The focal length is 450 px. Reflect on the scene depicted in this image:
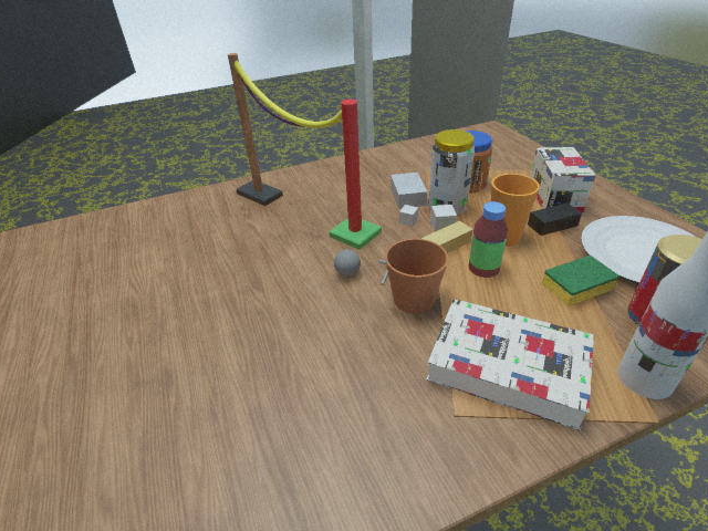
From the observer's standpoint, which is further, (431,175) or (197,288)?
(431,175)

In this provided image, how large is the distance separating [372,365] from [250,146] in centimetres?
50.6

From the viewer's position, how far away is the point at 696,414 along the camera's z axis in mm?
1534

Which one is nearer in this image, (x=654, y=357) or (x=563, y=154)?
(x=654, y=357)

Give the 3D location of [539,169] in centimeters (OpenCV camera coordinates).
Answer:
(35.2, -18.2, 86.3)

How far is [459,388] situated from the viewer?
0.546 m

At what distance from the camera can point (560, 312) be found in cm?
64.1

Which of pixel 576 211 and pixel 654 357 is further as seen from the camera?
pixel 576 211

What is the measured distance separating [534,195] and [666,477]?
1205 millimetres

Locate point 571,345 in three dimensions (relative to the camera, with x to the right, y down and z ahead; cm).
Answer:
(26.3, 9.7, 55.0)

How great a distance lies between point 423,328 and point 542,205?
1.276ft

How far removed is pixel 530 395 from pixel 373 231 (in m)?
0.391

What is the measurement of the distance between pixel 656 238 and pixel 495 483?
1.778 feet

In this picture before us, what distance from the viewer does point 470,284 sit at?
27.32 inches

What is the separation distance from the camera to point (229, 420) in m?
0.530

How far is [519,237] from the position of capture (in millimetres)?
761

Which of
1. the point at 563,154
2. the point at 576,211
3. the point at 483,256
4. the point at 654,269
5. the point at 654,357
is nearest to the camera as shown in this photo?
the point at 654,357

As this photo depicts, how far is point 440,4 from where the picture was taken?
2126mm

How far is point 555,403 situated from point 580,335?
0.111 m

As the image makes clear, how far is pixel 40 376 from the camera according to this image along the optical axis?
59.2 cm

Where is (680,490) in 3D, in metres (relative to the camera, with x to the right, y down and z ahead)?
(0.964, 0.664, 1.343)

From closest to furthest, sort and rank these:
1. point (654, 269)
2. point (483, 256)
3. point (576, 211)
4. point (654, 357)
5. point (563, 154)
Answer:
point (654, 357) → point (654, 269) → point (483, 256) → point (576, 211) → point (563, 154)

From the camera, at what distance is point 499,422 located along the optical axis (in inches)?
20.25
